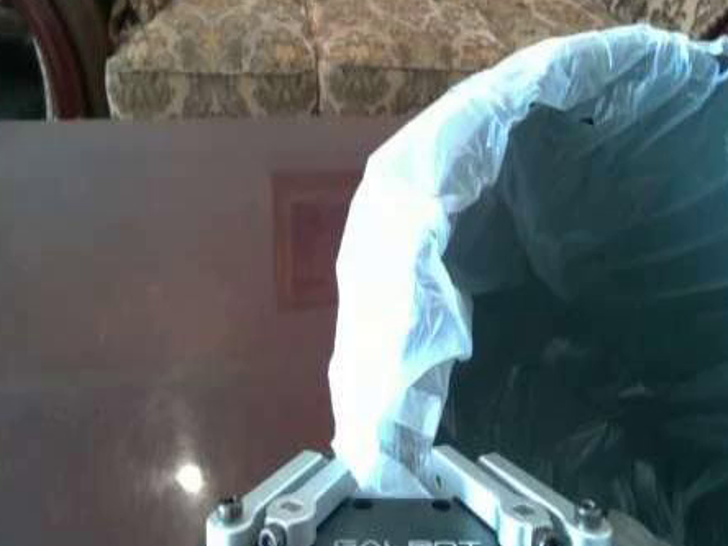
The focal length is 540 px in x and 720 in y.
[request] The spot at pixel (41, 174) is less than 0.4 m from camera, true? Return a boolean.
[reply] false
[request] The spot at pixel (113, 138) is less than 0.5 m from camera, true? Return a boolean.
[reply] false
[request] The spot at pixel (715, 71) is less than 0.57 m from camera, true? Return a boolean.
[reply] true
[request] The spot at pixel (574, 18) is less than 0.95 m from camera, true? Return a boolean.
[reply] false
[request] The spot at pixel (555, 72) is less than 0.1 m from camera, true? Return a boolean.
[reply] false
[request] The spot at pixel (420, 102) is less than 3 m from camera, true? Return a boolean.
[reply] true
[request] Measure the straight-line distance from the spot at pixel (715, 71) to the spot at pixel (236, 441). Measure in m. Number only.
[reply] 0.470
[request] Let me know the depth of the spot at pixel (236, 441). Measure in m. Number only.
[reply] 0.552
